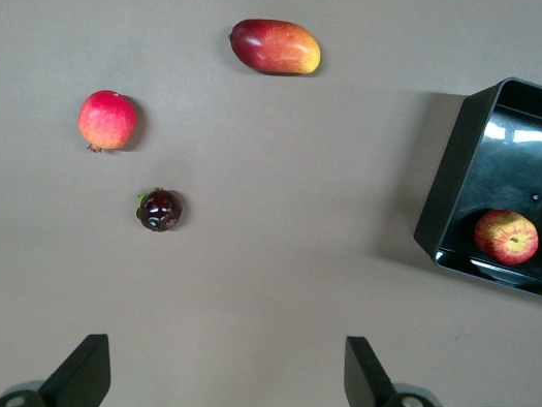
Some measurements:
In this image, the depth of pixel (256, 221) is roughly 0.605 meters.
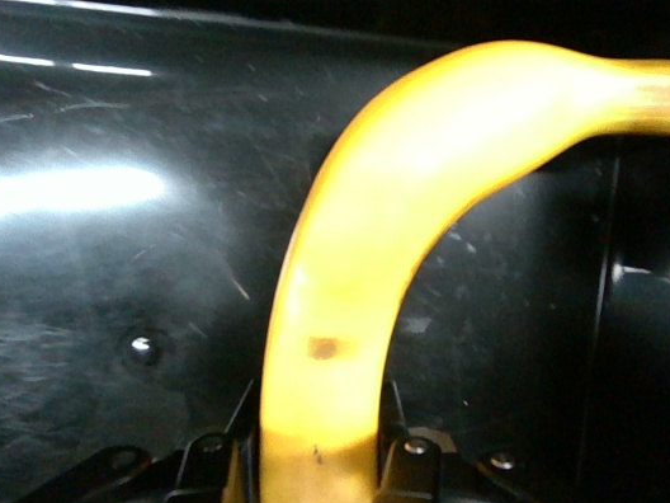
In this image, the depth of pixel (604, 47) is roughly 0.169 meters.
